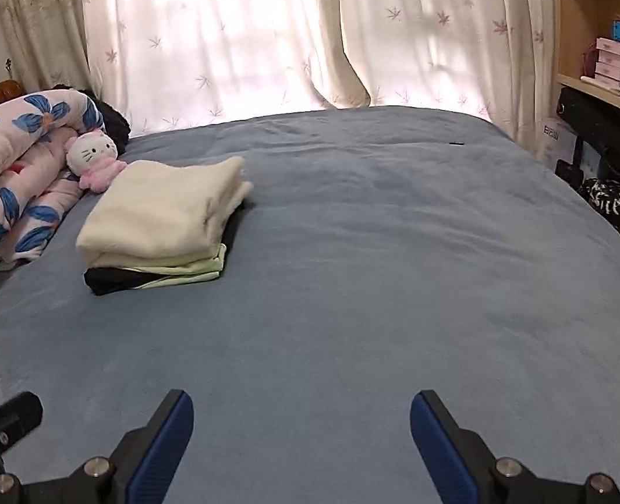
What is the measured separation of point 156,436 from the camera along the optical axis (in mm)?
83

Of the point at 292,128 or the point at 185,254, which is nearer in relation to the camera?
the point at 185,254

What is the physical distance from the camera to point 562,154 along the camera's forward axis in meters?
1.109

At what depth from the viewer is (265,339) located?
43.2cm

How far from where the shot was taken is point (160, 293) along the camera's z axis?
1.732 feet

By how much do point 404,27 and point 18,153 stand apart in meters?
1.320

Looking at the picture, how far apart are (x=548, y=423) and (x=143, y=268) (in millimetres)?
611

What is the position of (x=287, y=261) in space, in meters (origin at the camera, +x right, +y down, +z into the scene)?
(-0.036, 0.014, 0.564)

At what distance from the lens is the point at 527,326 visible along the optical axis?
1.349 ft

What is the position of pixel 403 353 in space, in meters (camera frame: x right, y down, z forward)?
(0.111, 0.117, 0.397)

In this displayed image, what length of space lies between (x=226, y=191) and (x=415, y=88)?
104.7 centimetres

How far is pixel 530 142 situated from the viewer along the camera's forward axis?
1.262 metres

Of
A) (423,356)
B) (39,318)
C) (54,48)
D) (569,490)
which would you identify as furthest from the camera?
(54,48)

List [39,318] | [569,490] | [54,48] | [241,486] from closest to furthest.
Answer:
[569,490] < [241,486] < [39,318] < [54,48]

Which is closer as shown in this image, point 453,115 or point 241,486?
point 241,486

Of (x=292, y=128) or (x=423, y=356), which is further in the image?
(x=292, y=128)

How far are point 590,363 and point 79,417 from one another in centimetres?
65.4

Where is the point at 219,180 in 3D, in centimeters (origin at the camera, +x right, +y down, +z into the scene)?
(-15.8, -12.9, 61.1)

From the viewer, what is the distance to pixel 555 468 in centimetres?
24.2

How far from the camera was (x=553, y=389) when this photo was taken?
323mm

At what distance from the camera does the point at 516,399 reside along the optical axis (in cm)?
32.3

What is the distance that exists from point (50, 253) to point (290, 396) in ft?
2.302

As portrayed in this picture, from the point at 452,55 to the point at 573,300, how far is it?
119.1 cm
